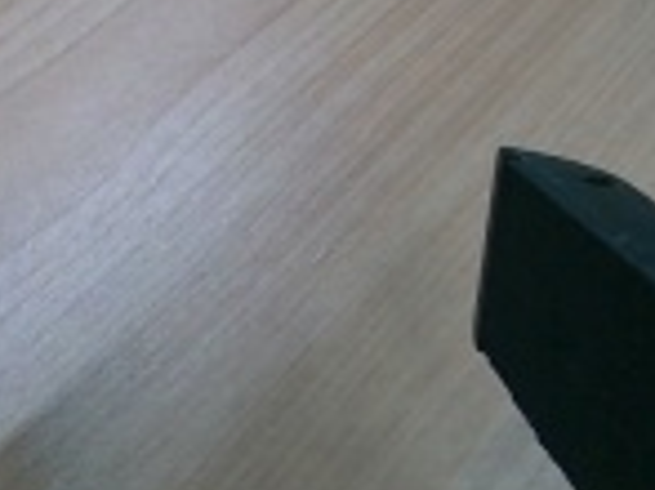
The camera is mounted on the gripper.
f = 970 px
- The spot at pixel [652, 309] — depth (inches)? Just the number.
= 3.1
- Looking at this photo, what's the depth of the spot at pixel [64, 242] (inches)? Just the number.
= 5.1
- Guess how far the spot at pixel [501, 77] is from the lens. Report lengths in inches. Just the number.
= 6.2
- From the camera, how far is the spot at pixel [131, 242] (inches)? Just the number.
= 5.2
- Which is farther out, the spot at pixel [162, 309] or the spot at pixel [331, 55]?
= spot at pixel [331, 55]
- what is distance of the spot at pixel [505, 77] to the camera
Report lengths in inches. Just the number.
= 6.2
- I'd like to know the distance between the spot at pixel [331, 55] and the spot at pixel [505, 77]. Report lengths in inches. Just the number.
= 1.1
